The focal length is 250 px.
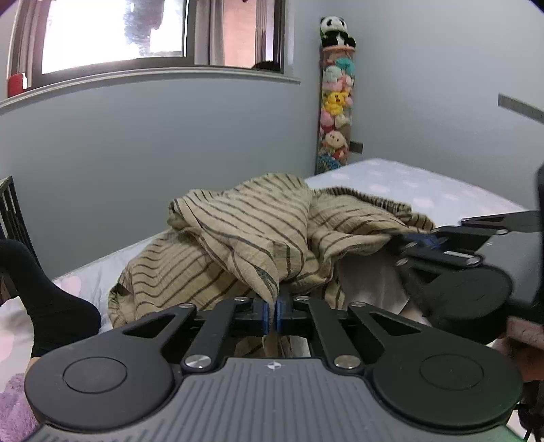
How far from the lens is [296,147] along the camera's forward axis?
1.82 m

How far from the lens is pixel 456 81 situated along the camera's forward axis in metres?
1.21

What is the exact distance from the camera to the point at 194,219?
0.661ft

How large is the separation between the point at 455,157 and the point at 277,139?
1.28 meters

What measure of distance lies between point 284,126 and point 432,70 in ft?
3.95

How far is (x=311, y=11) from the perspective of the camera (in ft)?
4.79

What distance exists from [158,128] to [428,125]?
172.4cm

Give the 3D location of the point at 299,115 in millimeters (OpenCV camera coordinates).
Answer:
(172, -814, 1736)

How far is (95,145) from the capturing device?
85.9 centimetres

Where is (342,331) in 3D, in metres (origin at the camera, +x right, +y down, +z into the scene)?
(0.022, 0.034, 0.075)

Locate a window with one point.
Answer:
[136, 34]

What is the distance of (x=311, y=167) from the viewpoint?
2.03 m

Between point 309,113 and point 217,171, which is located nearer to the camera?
point 217,171

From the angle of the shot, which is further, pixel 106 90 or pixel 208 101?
pixel 208 101

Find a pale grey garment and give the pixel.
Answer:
(367, 282)

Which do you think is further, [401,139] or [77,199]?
[401,139]

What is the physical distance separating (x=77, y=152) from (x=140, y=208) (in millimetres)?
433

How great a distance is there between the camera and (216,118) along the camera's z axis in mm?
1278

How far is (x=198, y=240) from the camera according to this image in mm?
195
